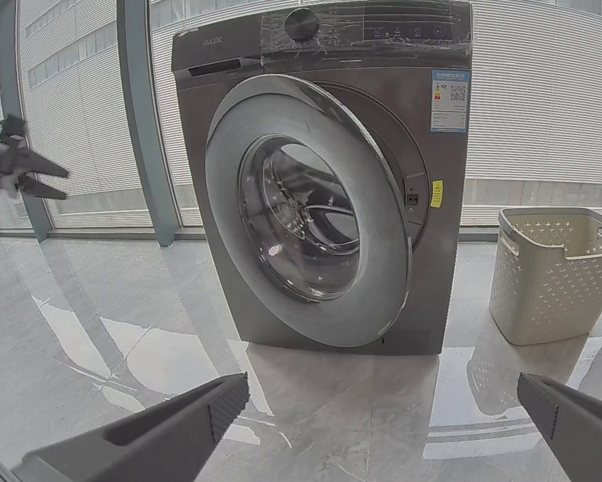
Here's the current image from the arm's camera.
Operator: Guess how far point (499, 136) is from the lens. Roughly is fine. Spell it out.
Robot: One hundred two centimetres.
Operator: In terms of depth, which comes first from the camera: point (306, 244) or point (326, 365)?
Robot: Point (306, 244).
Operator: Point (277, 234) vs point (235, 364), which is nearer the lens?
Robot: Point (277, 234).
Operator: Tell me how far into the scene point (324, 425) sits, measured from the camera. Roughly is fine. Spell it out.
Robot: Sixty-one centimetres.
